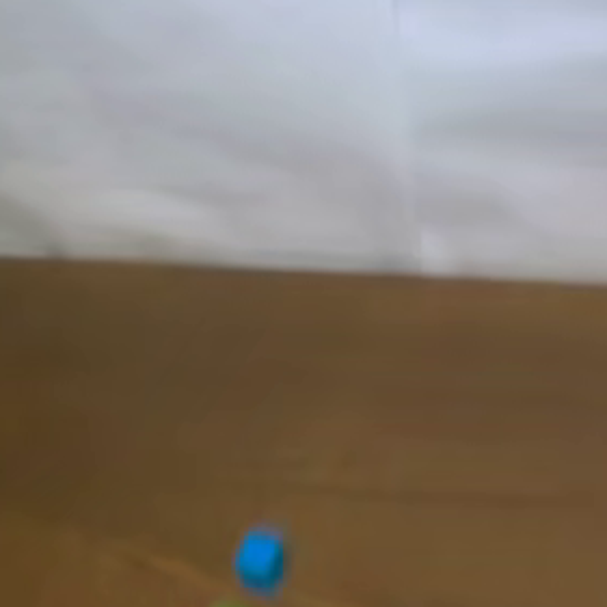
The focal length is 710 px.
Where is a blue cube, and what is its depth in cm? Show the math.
Position in the image: (258, 560)
Endpoints: (259, 528), (259, 595)
Apparent size = 595 - 528 = 67 px
True size ≈ 4.7 cm
Depth = focal length × true size / apparent size = 710 × 4.7 / 67 = 49.8 cm
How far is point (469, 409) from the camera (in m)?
0.58
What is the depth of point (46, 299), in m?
0.87
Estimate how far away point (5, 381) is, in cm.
75.2
